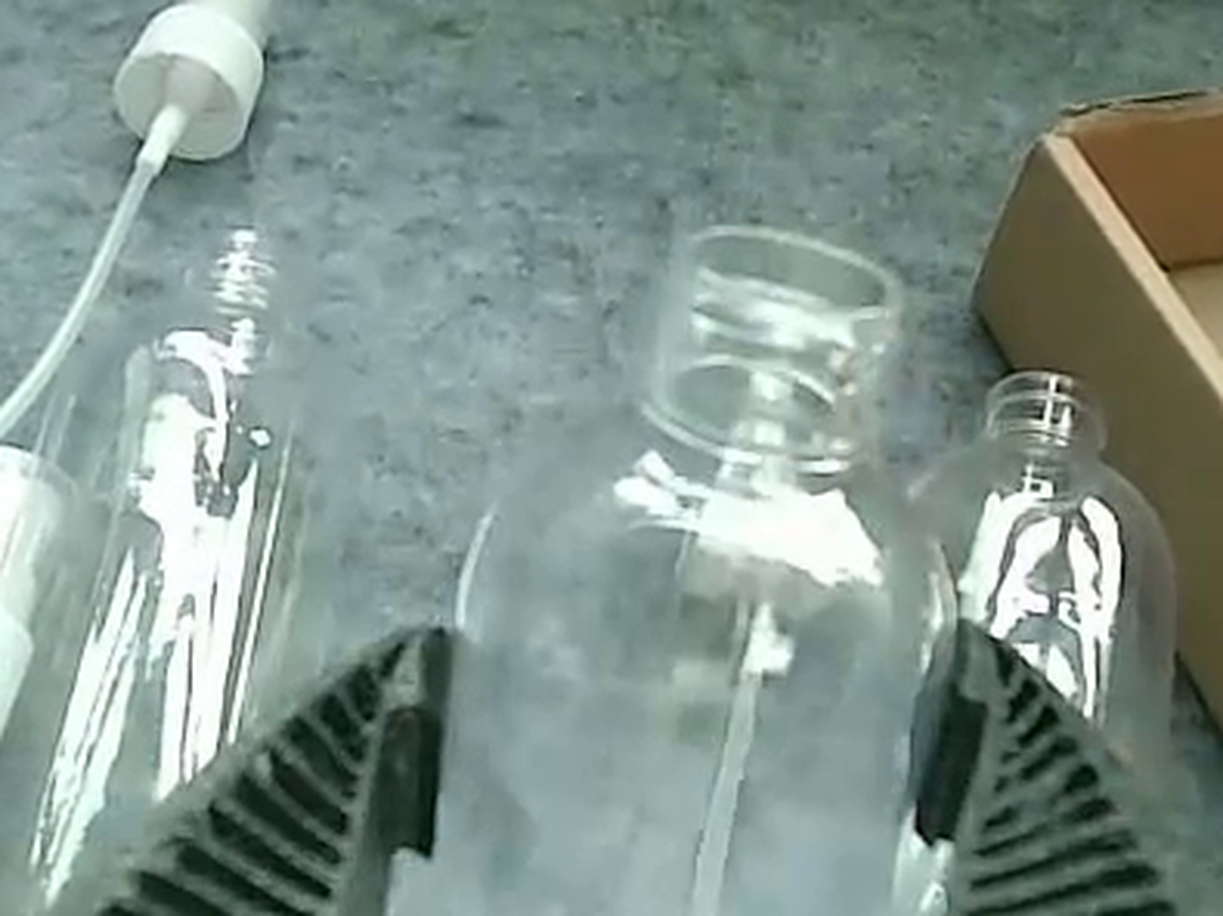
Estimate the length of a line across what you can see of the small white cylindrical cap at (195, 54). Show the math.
Physical size ≈ 2.1 cm
Edge pixels: (146, 29), (259, 86)
Size in pixels = √((259 - 146)² + (86 - 29)²) = 127 px
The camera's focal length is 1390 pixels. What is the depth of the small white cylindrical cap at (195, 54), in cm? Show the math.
Distance from the camera = focal length × physical size / size in pixels = 1390 × 2.1 / 127 = 23.0 cm
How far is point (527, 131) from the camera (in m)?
0.272
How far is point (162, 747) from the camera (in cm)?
18.8
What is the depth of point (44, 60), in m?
0.266
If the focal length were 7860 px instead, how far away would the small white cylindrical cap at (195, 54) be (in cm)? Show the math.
Distance from the camera = focal length × physical size / size in pixels = 7860 × 2.1 / 127 = 130.0 cm
